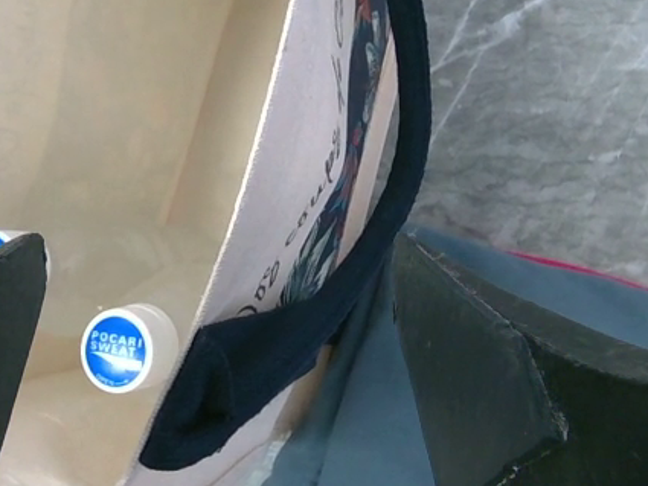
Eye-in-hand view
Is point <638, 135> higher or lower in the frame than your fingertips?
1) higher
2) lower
1

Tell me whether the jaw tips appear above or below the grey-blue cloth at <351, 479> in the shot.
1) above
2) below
1

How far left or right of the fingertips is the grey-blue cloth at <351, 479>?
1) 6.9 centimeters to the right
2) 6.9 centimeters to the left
1

